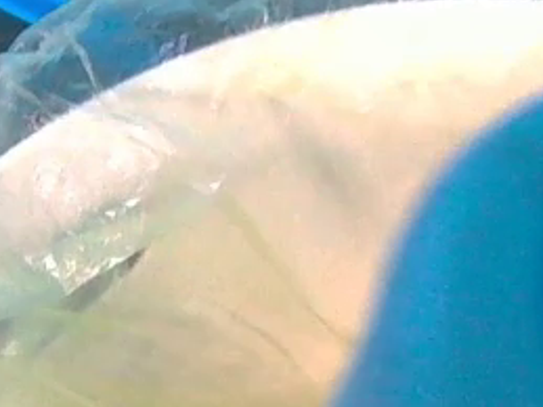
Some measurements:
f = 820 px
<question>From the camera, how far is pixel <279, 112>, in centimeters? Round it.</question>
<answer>Around 20 cm.</answer>
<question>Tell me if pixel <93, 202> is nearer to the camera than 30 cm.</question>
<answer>Yep.</answer>
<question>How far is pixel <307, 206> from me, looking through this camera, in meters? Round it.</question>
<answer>It's 0.21 m away.</answer>
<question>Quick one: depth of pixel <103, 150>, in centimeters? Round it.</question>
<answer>It's 18 cm away.</answer>
